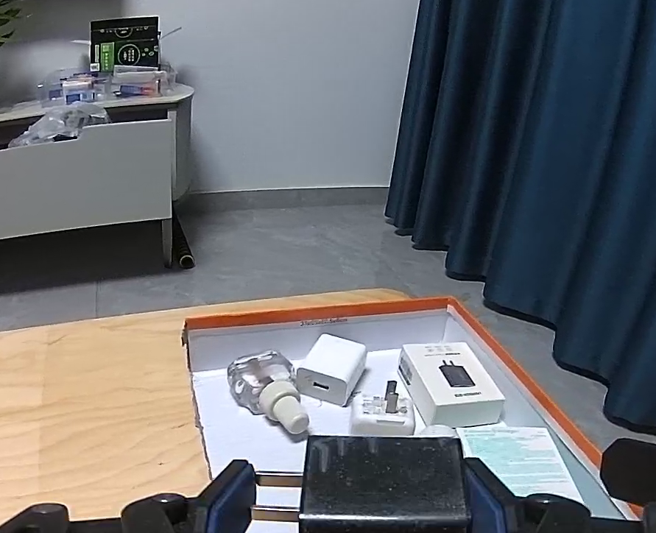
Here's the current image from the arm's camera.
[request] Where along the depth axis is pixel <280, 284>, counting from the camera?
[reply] Approximately 138.9 centimetres
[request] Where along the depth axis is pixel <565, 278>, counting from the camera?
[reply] Approximately 122.7 centimetres
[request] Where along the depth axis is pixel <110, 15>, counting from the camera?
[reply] Approximately 137.7 centimetres
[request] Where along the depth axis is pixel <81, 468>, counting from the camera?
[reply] Approximately 32.0 centimetres
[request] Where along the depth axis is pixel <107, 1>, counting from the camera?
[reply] Approximately 135.3 centimetres
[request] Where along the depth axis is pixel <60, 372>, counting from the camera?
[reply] Approximately 40.6 centimetres
